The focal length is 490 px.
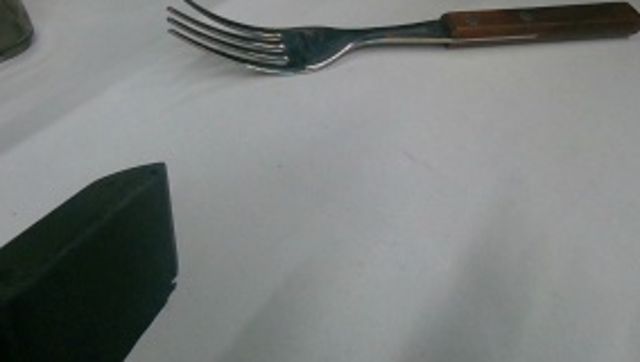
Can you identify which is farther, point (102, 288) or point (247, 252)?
point (247, 252)

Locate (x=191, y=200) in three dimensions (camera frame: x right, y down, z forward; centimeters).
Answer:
(-3.6, 0.5, 14.5)

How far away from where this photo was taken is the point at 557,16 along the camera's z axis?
200mm

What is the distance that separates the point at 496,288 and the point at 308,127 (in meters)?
0.077

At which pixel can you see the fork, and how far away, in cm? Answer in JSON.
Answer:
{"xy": [396, 35], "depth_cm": 18.8}

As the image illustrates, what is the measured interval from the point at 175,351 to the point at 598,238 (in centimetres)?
12.7

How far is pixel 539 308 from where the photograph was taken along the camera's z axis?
134 millimetres

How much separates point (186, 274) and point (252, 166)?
0.125ft

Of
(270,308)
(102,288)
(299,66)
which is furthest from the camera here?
(299,66)

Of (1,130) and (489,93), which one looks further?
(489,93)

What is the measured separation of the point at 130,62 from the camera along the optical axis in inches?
6.82

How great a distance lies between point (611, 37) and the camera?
0.694 ft

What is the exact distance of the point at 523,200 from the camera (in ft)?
0.509

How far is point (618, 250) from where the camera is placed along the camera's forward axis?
148 millimetres

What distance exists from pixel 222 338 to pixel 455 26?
0.464 feet

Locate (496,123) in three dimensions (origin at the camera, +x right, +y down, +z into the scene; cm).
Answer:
(6.5, -2.1, 17.4)

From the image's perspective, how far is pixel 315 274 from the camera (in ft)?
0.444

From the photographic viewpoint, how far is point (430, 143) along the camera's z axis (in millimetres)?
165
